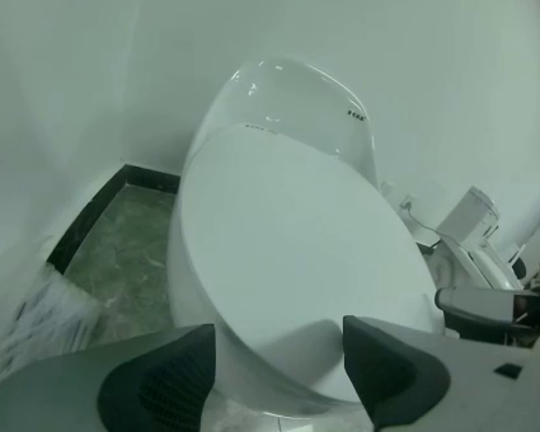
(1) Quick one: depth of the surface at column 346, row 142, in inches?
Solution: Roughly 16.9 inches from the viewpoint.
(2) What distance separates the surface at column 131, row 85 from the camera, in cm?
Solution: Roughly 52.2 centimeters from the viewpoint.
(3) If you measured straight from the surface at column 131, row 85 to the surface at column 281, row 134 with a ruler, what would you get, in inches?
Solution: Estimated: 23.7 inches.
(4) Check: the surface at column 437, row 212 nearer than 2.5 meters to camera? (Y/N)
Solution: Y
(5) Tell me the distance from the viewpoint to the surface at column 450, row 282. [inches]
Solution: About 29.9 inches.
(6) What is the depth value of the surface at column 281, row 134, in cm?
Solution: Maybe 37.4 centimeters.
